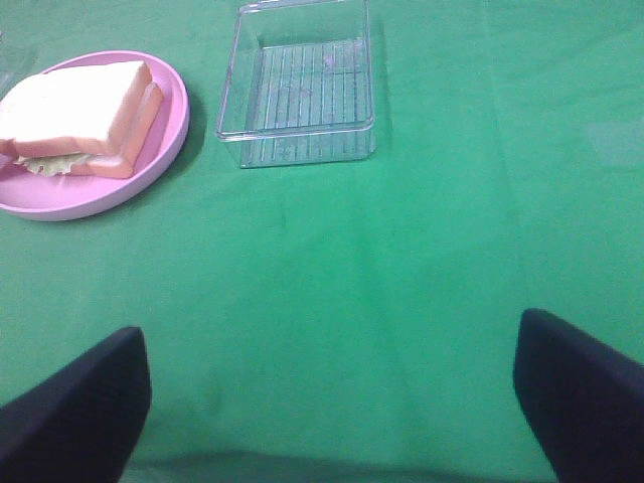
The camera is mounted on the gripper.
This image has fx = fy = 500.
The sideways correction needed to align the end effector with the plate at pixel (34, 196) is 0.246 m left.
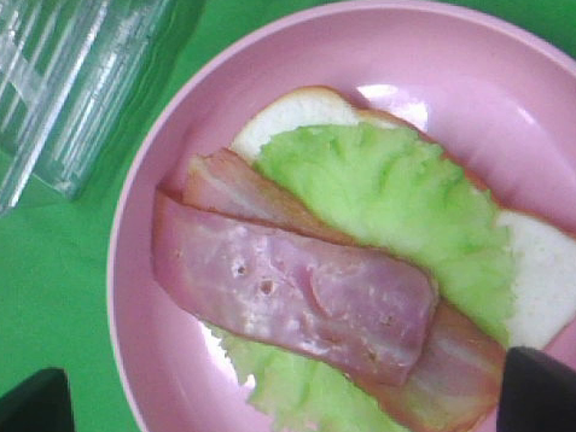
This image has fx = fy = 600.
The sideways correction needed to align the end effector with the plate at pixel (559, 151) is 0.097 m right.
